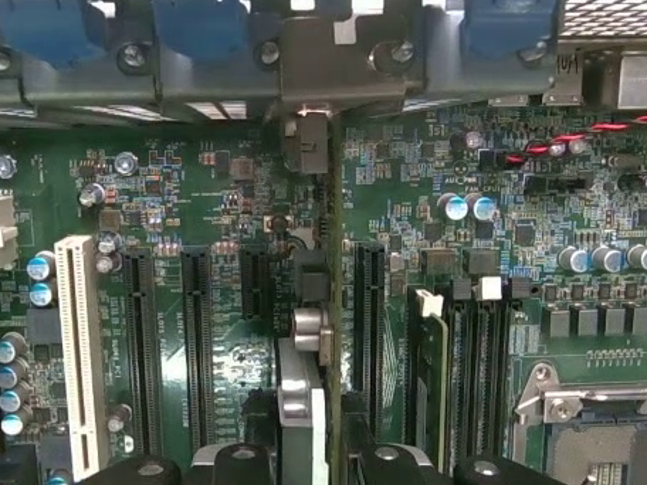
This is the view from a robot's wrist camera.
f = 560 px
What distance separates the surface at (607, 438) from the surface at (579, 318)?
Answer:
5.3 centimeters
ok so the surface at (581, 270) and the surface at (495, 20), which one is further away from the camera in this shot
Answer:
the surface at (581, 270)
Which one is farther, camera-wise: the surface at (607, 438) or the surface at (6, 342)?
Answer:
the surface at (607, 438)
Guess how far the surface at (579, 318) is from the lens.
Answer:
21.2 centimeters
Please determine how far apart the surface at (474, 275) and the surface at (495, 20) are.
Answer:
13.8 centimeters
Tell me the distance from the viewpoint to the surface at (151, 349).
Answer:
19.9 centimeters
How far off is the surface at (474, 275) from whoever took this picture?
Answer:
20.5 centimeters
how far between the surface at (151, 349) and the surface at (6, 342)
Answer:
5.0 centimeters
